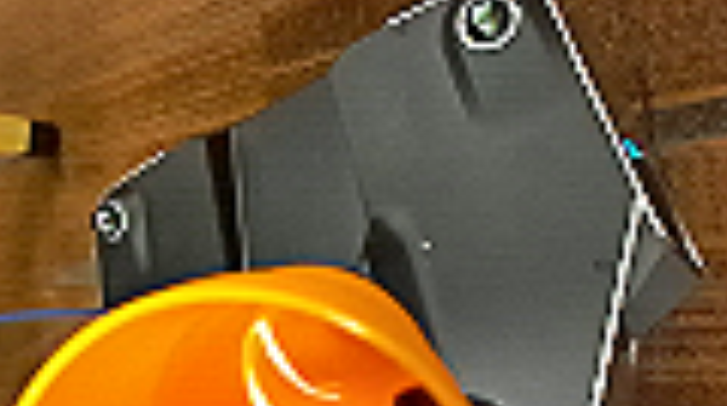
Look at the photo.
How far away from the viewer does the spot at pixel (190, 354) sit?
About 143 millimetres.
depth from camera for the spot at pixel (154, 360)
About 136 millimetres.
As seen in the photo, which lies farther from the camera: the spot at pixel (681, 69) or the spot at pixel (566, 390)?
The spot at pixel (681, 69).
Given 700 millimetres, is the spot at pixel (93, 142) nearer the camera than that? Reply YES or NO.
NO.
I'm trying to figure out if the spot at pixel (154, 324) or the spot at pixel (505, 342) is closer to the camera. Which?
The spot at pixel (154, 324).
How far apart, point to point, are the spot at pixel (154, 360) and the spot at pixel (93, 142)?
About 1160 millimetres.
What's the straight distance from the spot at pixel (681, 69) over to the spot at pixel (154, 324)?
About 703 millimetres.
